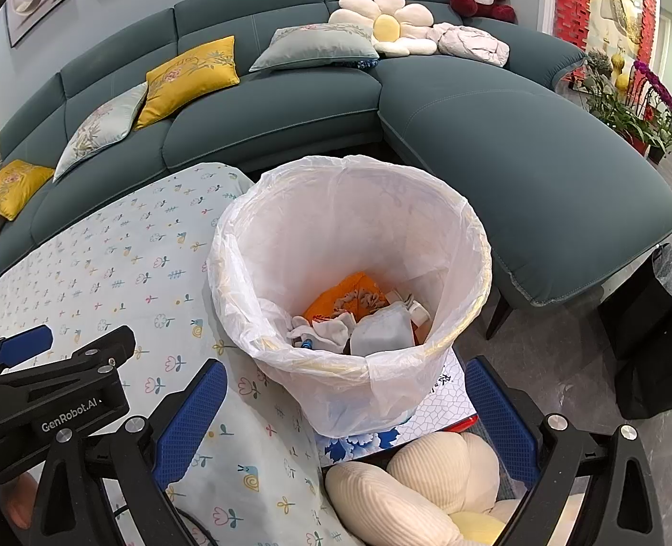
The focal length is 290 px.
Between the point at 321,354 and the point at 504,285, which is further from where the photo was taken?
the point at 504,285

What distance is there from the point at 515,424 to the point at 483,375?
0.086 ft

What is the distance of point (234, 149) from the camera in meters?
0.78

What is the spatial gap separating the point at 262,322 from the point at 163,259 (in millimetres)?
182

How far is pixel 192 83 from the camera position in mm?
781

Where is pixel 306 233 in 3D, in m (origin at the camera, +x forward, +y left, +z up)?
(0.374, 0.037, 0.050)

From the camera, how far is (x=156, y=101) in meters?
0.79

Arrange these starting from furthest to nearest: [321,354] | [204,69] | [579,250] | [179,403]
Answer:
[204,69] → [579,250] → [321,354] → [179,403]

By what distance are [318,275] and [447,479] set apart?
0.34 meters

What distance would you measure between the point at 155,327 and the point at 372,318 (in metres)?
0.25

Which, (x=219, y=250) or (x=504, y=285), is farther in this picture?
(x=504, y=285)

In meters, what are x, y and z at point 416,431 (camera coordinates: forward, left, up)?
(0.371, -0.114, -0.228)

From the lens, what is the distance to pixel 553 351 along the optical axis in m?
0.60

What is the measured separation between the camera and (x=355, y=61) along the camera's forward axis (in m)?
0.79

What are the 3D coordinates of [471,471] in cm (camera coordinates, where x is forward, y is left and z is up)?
(33.2, -20.0, -29.5)

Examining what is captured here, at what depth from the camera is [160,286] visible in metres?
0.28

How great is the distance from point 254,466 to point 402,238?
1.009 feet

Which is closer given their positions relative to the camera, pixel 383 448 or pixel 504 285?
pixel 383 448

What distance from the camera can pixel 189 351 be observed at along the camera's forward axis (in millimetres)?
229

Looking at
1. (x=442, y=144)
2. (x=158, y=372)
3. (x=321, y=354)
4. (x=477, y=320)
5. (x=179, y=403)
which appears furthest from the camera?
(x=477, y=320)

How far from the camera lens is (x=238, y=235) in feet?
0.89

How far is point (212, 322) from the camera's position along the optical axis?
0.800 feet

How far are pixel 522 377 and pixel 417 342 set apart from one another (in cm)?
46.0
